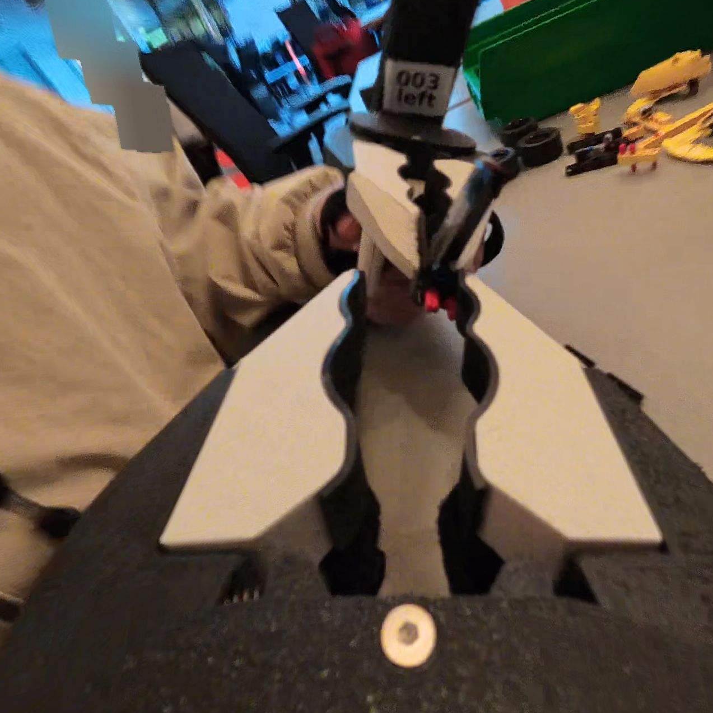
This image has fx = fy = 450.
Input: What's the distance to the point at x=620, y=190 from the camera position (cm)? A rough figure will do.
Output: About 34 cm.
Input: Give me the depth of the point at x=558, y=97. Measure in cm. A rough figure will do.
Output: About 49 cm.
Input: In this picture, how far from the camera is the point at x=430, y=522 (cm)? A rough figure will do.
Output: About 22 cm.
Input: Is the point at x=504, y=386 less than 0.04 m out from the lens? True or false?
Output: False.
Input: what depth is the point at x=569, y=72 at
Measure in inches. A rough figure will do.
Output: About 19 in.
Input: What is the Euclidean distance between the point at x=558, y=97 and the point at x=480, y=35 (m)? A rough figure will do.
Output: About 0.21 m.
